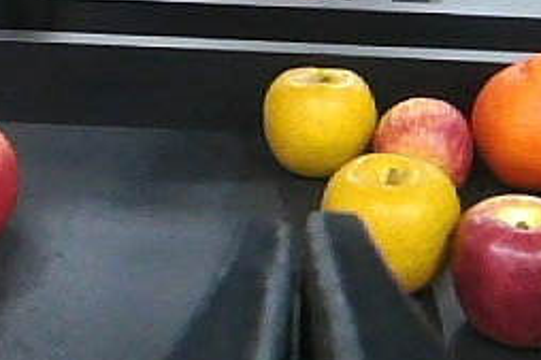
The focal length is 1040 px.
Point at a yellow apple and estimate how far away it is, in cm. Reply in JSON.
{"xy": [390, 216], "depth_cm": 59.9}
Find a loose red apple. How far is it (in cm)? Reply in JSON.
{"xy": [522, 269], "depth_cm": 55.4}
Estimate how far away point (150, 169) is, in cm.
76.7
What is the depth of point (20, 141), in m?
0.797
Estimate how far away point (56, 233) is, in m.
0.674
